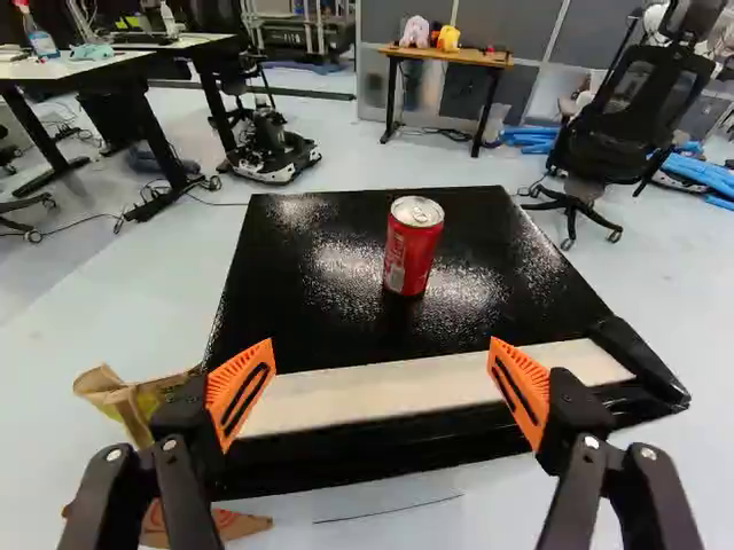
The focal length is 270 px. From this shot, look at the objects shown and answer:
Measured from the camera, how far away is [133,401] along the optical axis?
2.463 feet

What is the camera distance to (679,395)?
25.5 centimetres

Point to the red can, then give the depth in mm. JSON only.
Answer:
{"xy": [413, 245], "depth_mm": 278}

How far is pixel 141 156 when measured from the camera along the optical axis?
6.852ft

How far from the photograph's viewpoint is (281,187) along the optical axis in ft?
6.619

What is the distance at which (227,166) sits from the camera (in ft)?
6.991

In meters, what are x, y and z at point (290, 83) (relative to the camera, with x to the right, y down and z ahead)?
(-1.224, -2.873, 3.807)

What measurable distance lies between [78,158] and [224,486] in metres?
3.264

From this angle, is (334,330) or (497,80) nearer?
(334,330)

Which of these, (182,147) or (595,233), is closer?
(595,233)

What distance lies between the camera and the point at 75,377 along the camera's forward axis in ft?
3.337

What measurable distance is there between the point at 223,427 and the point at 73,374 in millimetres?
1458

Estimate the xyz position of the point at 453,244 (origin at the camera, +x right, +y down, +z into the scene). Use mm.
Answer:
(112, -63, 405)

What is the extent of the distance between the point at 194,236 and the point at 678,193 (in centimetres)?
375.5

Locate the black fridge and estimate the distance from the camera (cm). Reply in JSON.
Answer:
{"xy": [301, 281], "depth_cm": 34.2}

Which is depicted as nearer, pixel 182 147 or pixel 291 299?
pixel 291 299

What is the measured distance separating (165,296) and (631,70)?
96.57 inches

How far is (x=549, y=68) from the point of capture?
2.379 m

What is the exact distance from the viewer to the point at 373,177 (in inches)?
85.59
